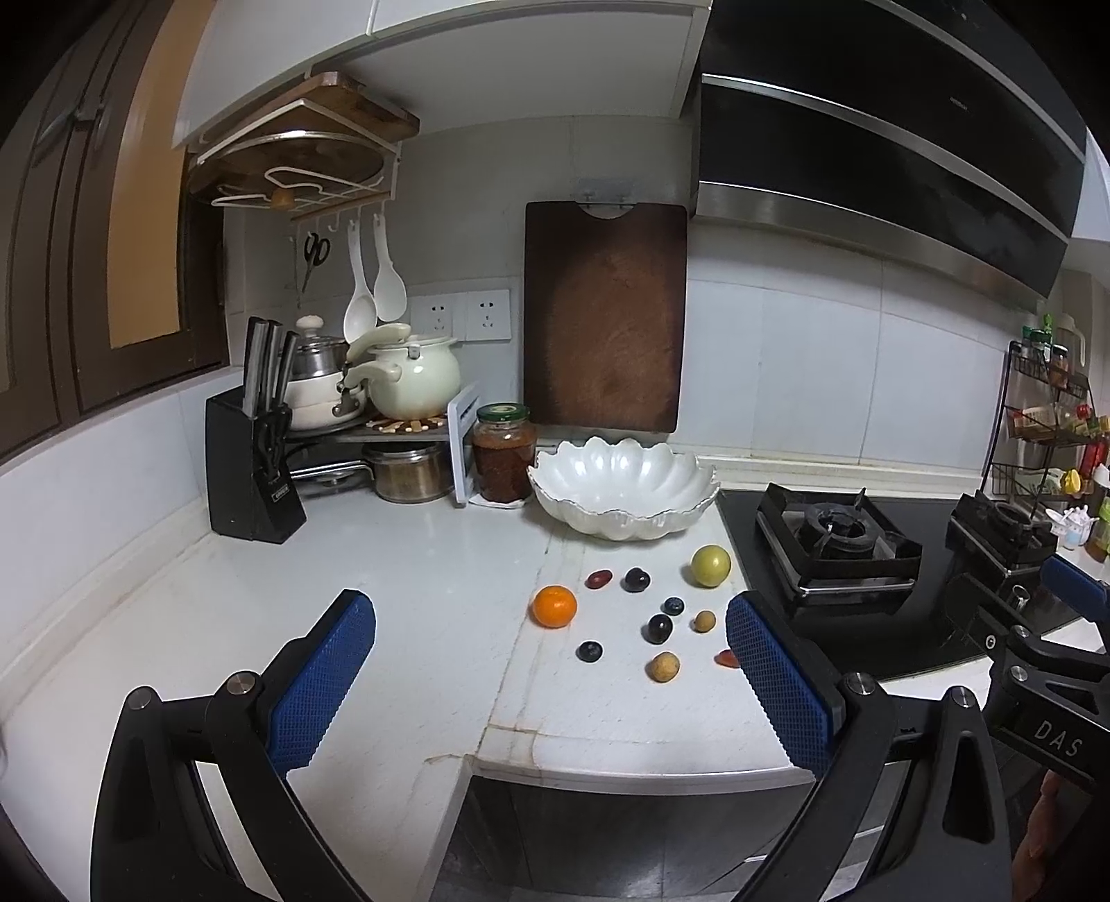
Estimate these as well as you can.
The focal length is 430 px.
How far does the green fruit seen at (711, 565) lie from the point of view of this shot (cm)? Roughly 45.2 cm from the viewpoint.
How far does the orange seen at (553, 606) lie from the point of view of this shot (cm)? Roughly 40.9 cm from the viewpoint.
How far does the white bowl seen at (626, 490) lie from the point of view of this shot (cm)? Roughly 70.5 cm from the viewpoint.
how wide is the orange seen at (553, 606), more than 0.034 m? yes
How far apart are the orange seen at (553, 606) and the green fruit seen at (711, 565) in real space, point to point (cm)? The distance is about 18.7 cm.
